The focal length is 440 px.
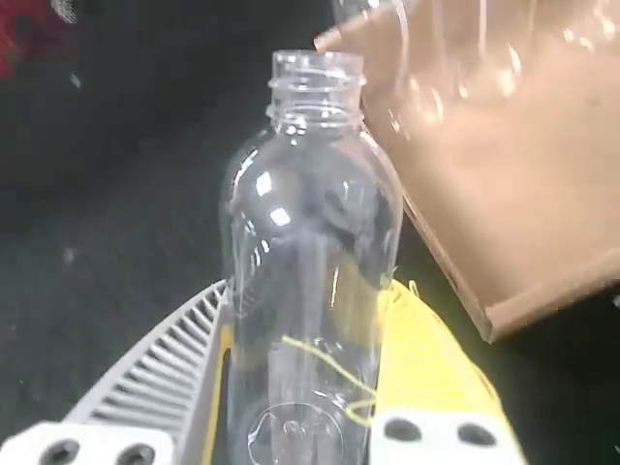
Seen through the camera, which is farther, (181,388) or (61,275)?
(61,275)

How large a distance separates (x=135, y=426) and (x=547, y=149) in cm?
22.3

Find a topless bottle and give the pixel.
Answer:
(310, 174)

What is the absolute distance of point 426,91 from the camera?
25.3 cm

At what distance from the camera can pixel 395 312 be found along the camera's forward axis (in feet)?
0.382

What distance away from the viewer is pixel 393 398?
89 millimetres

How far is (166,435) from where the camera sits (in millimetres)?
74

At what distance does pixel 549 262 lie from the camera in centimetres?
20.1

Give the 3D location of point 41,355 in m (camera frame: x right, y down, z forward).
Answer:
(-0.168, 0.084, 0.290)

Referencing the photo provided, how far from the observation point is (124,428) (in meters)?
0.075

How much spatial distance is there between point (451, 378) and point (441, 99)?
199mm

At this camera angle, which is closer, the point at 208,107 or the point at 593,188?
the point at 593,188

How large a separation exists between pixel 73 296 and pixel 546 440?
28.4cm

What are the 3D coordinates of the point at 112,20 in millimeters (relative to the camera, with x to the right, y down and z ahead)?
(-183, -205, 439)

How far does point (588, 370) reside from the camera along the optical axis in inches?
6.92

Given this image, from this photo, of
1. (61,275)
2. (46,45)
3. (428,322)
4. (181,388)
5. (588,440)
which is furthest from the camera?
(46,45)

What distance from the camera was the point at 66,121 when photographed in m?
0.395

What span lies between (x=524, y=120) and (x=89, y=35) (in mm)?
414
